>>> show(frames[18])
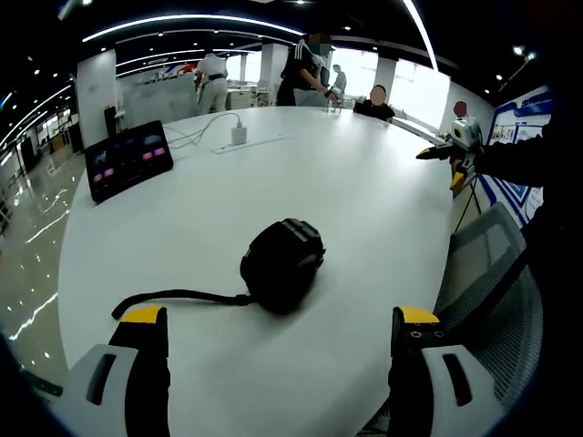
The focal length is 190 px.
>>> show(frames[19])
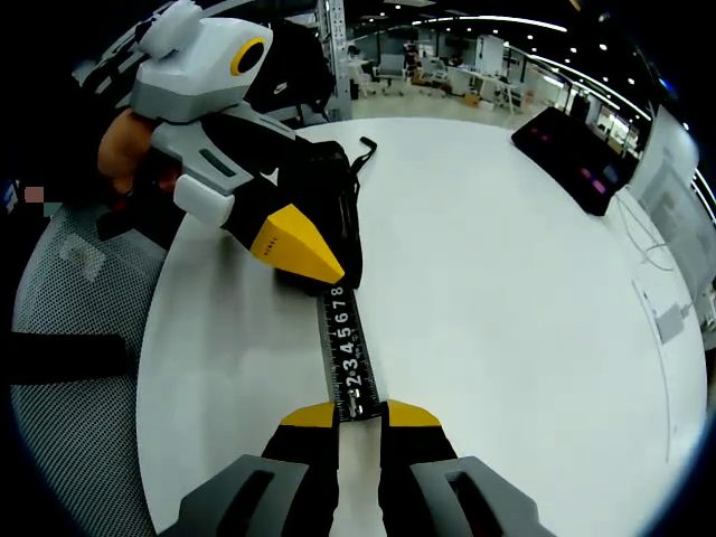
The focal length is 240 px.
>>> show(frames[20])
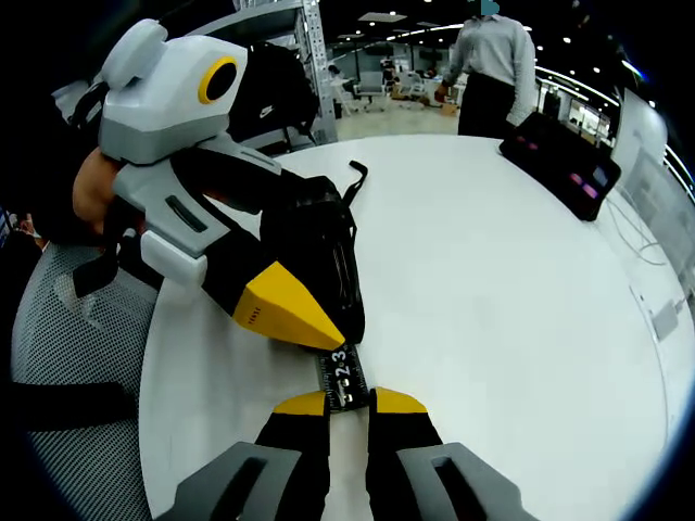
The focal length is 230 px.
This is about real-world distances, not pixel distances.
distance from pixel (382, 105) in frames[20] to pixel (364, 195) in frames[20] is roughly 403.3 cm
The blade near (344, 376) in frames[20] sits 12.2 cm from the camera.
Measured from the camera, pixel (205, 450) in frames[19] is 10.9 cm away.
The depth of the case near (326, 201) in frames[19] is 13.7 cm.
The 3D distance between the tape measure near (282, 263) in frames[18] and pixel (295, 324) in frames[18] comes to 8.3 cm.
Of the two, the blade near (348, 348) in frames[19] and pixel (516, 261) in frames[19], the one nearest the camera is the blade near (348, 348) in frames[19].
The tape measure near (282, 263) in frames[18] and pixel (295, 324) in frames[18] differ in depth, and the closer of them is the tape measure near (282, 263) in frames[18].
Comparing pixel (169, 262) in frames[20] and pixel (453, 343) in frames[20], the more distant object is pixel (453, 343) in frames[20].
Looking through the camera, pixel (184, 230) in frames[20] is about 7.5 cm away.
